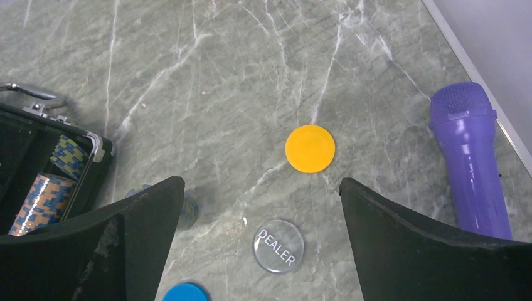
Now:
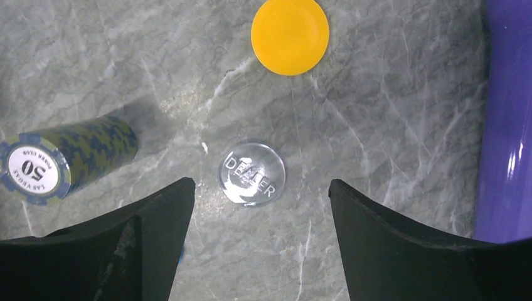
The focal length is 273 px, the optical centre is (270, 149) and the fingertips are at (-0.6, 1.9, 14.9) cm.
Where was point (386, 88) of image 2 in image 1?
[378, 185]
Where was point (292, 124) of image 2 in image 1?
[310, 208]
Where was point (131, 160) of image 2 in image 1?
[190, 227]
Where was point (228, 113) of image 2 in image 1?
[265, 196]
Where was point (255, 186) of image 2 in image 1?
[279, 255]
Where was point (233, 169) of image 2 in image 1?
[263, 239]
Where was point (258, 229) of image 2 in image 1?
[278, 299]
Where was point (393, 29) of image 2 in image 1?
[378, 147]
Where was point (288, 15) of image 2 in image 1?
[309, 136]
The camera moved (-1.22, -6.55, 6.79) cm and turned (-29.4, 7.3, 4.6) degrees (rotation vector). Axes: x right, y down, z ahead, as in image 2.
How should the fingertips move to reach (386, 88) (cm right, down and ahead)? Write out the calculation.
Match in image 1: (378, 185)
Lens distortion: small
Without the rotation = (378, 185) rotated by (29.4, -7.3, -4.6) degrees = (342, 33)
Shift in y = 33 − 88 = -55 px
Pixels from centre = 33 − 149 = -116 px
Depth = (focal length × move down − pixels from centre × move ahead) / shift = (273 × (-6.55) − (-116) × 6.79) / (-55) = (-1788.15 − (-787.64)) / (-55) = -1000.51 / (-55) = 18.2 cm
Right of the camera = (x − centre x) × depth / focal length = (386 − 270) × 18.2 / 273 = 7.7 cm
Down from the camera = (y − centre y) × depth / focal length = (88 − 149) × 18.2 / 273 = -4.1 cm
From the fingertips = (right, down, depth) − fingertips = (7.7, -4.1, 18.2) − (-0.6, 1.9, 14.9) = (8.3, -6.0, 3.3) cm
Between the fingers? no
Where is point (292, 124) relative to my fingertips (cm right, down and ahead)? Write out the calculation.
Match in image 1: (310, 208)
Lens distortion: small
Without the rotation = (310, 208) rotated by (29.4, -7.3, -4.6) degrees = (274, 62)
Shift in y = 62 − 124 = -62 px
Pixels from centre = 62 − 149 = -87 px
Depth = (focal length × move down − pixels from centre × move ahead) / shift = (273 × (-6.55) − (-87) × 6.79) / (-62) = (-1788.15 − (-590.73)) / (-62) = -1197.42 / (-62) = 19.3 cm
Right of the camera = (x − centre x) × depth / focal length = (292 − 270) × 19.3 / 273 = 1.6 cm
Down from the camera = (y − centre y) × depth / focal length = (124 − 149) × 19.3 / 273 = -1.8 cm
From the fingertips = (right, down, depth) − fingertips = (1.6, -1.8, 19.3) − (-0.6, 1.9, 14.9) = (2.2, -3.7, 4.4) cm
Between the fingers? no
